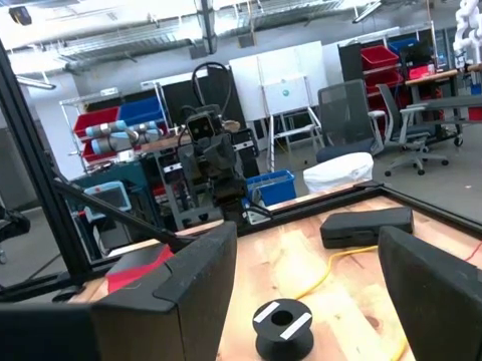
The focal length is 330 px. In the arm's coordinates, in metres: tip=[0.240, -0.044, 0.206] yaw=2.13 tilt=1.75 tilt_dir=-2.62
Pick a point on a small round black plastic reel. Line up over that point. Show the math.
Small round black plastic reel: at (281, 321)
Where the gripper would land: below the image
Offset right in the image ≈ -0.057 m
Offset up in the image ≈ 0.239 m
Image right, in the arm's axes = (cos(yaw), sin(yaw)) = (cos(2.13), sin(2.13)) = (-0.531, 0.848)
Image up, in the arm's axes = (-sin(yaw), cos(yaw)) = (-0.848, -0.531)
Move = offset right · image right + offset up · image up = -0.057 · (-0.531, 0.848) + 0.239 · (-0.848, -0.531) = (-0.172, -0.175) m
Goal = tip + move = (0.240, -0.044) + (-0.172, -0.175) = (0.068, -0.219) m
Length of the move = √((-0.172)² + (-0.175)²) = 0.245 m
Lined up before moving (within 0.02 m)? 0.245 ≥ 0.02, so no
